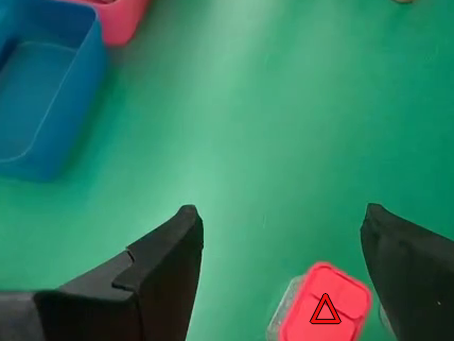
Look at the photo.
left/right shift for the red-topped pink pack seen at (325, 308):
4.1 cm right
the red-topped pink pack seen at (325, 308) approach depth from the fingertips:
8.8 cm
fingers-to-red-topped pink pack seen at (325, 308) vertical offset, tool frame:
11.6 cm down
